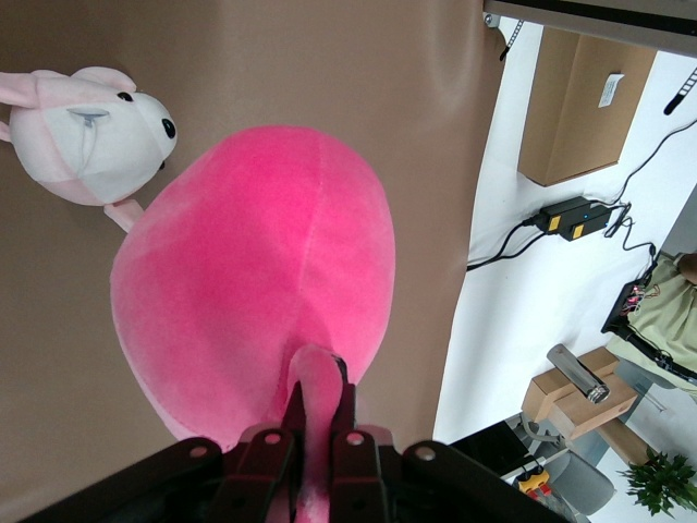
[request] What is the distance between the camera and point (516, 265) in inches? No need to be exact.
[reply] 37 in
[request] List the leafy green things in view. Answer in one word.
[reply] Plant
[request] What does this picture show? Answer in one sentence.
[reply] A black gripper holds a bright pink plush toy above a brown surface, with a paler plush toy beside it and a white table with a cardboard box and cables to the right.
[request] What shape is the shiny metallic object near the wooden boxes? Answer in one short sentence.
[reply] It is a cylinder.
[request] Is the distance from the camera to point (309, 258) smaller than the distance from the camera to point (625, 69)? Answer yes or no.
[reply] Yes
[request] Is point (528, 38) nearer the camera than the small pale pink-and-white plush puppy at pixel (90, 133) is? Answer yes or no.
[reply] No
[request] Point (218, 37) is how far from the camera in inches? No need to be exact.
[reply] 17 in
